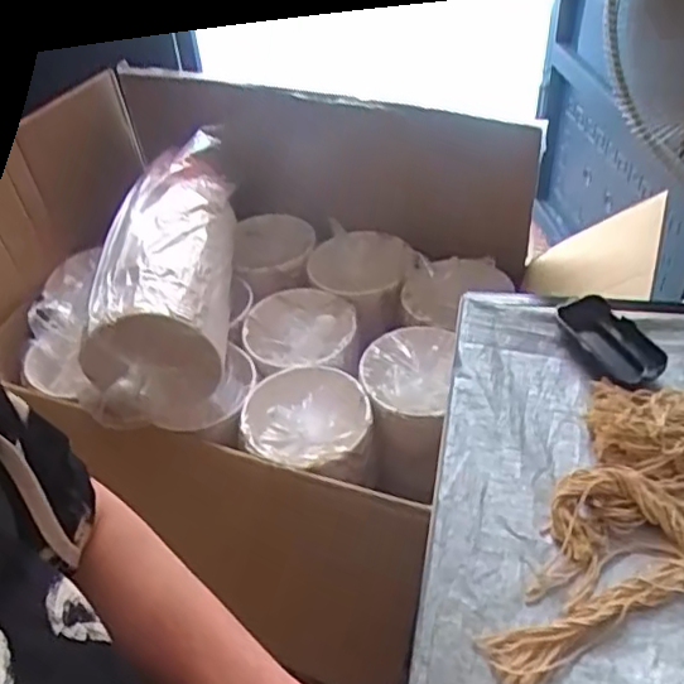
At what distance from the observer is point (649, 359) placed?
64.0 cm

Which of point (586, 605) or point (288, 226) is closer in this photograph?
point (586, 605)

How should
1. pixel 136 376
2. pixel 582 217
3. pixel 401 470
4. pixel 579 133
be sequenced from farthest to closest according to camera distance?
pixel 582 217 > pixel 579 133 > pixel 401 470 > pixel 136 376

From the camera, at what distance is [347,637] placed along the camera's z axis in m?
0.82

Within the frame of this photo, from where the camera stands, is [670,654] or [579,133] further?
[579,133]

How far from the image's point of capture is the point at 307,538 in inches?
33.03

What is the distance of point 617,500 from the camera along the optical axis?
546 millimetres

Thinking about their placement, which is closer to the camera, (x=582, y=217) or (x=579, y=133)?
(x=579, y=133)

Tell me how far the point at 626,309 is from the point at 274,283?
1.761 feet

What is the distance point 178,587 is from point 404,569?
1.277 ft

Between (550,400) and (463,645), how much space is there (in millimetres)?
233

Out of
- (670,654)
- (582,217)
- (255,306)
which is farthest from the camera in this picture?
(582,217)

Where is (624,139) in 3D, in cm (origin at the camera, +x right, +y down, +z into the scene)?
(51.0, -36.6, 131.6)

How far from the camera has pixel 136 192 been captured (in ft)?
3.18

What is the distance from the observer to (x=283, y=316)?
3.332 feet

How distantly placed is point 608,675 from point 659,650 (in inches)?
1.60

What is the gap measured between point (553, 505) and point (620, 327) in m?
0.21

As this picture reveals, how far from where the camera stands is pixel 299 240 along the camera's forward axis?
3.587 ft

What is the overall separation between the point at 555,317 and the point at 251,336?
46.2 cm

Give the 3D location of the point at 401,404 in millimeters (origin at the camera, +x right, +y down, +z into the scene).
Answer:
(72, 75, 878)

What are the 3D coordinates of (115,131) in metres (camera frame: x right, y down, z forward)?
(-0.342, -0.317, 1.098)

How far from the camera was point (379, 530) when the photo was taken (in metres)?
0.80

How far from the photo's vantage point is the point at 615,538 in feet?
1.77
